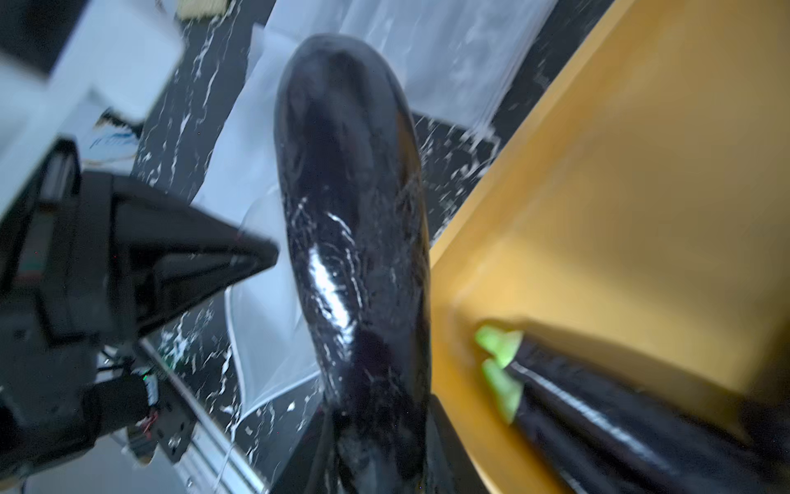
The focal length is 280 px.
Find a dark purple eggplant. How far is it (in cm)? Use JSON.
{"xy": [350, 192], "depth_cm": 6.3}
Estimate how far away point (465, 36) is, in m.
0.233
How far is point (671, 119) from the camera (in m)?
0.169
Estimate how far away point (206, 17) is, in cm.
38.7
